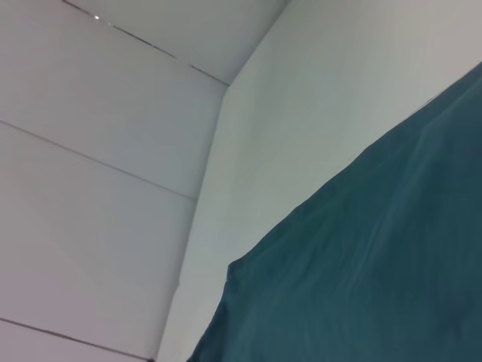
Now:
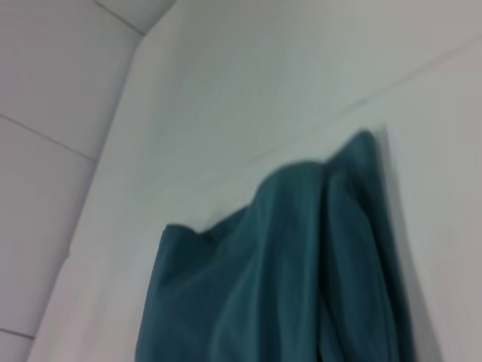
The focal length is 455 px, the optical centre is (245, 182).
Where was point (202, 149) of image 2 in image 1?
[286, 171]
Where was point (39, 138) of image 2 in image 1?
[148, 184]
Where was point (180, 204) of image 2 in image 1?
[270, 222]
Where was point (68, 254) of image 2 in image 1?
[178, 285]
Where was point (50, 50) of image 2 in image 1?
[151, 109]
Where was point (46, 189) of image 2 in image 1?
[156, 228]
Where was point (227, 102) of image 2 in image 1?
[305, 126]
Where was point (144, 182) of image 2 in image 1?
[238, 209]
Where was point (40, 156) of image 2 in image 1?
[149, 200]
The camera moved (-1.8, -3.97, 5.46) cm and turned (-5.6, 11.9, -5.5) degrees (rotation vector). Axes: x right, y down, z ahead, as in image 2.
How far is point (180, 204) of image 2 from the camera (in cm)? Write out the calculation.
Same point in image 1: (270, 222)
Lens distortion: small
Without the rotation = (270, 222) rotated by (5.6, -11.9, 5.5) degrees = (173, 175)
Disparity in y = 175 - 204 = -29 px
Pixels from centre = 175 - 182 = -7 px
Depth = (focal length * move down - pixels from centre * move ahead) / disparity = (455 * (-3.97) - (-7) * 5.46) / (-29) = (-1806.35 - (-38.22)) / (-29) = -1768.13 / (-29) = 61.0 cm
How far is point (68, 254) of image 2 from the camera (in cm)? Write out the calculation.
Same point in image 1: (178, 285)
Lens distortion: small
Without the rotation = (178, 285) rotated by (5.6, -11.9, 5.5) degrees = (71, 232)
Disparity in y = 232 - 254 = -22 px
Pixels from centre = 232 - 182 = 50 px
Depth = (focal length * move down - pixels from centre * move ahead) / disparity = (455 * (-3.97) - 50 * 5.46) / (-22) = (-1806.35 - 273) / (-22) = -2079.35 / (-22) = 94.5 cm
